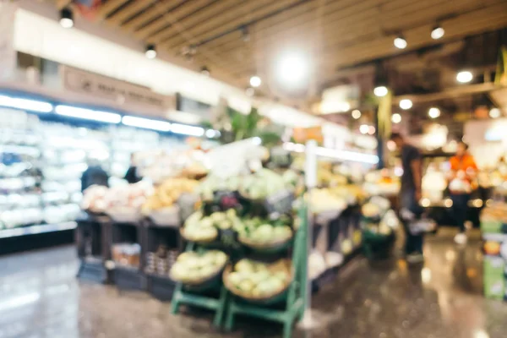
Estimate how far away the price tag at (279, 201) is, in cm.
283.4
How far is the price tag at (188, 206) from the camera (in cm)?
358.2
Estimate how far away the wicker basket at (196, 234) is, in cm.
312.5
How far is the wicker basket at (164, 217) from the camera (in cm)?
366.8
